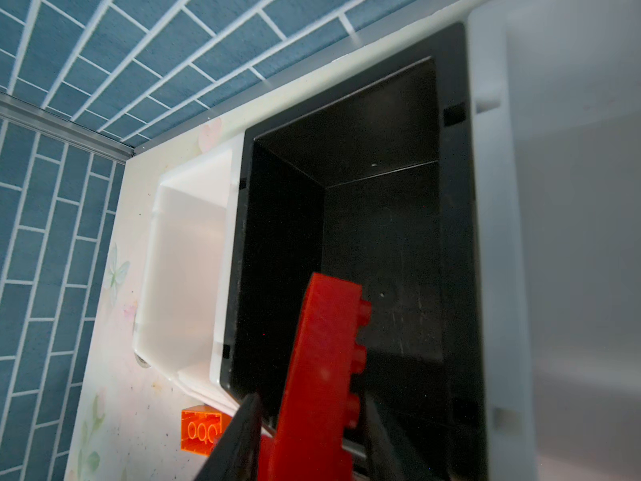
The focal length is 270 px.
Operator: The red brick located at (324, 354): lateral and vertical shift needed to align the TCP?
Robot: 0.005 meters right; 0.026 meters up
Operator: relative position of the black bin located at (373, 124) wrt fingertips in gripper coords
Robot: 0.036 meters right; 0.079 meters up; 0.093 meters forward
